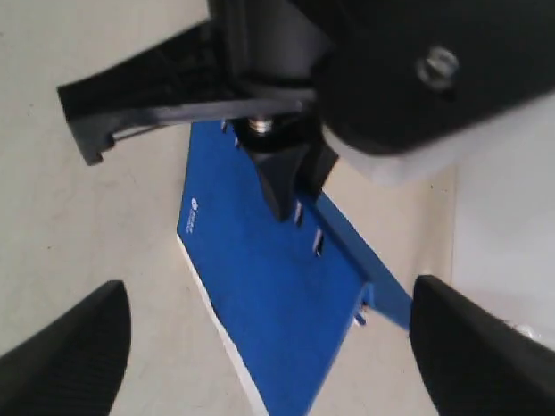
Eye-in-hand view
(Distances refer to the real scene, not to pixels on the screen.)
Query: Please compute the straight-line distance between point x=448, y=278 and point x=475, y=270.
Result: ~40 mm.
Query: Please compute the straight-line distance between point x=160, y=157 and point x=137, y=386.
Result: ~192 mm.
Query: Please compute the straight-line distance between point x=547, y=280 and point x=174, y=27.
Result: ~467 mm.
